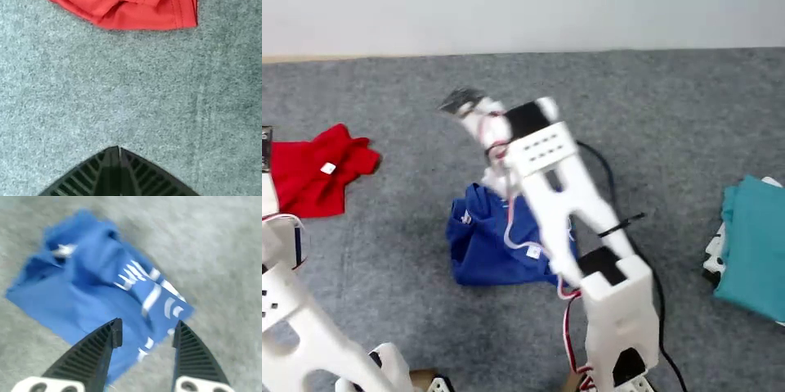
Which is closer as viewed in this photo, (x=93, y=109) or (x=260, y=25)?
(x=260, y=25)

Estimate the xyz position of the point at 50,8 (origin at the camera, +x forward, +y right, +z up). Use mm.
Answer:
(327, -79, 88)

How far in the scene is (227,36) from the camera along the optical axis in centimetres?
27.3

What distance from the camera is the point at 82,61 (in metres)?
0.311

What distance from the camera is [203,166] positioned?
0.886 feet

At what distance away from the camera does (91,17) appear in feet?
0.992

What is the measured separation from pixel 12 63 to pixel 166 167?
7.27 inches

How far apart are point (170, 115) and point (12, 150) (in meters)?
0.161

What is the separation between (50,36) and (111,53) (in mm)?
67

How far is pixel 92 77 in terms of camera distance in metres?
0.307

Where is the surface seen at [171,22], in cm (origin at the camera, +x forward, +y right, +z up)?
(28.3, 3.4, 6.5)

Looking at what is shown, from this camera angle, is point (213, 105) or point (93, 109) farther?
point (93, 109)

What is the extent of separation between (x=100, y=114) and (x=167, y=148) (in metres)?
0.069

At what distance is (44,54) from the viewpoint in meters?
0.325

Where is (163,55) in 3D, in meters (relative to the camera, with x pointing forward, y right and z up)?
(0.288, 0.029, 0.037)

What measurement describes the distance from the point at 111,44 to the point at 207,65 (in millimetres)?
90

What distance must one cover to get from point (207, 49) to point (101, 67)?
0.097 meters

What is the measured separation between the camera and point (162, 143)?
0.282 meters

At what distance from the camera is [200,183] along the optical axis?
0.269 meters

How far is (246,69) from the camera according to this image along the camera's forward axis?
26.6 cm

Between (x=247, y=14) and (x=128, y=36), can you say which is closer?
(x=247, y=14)
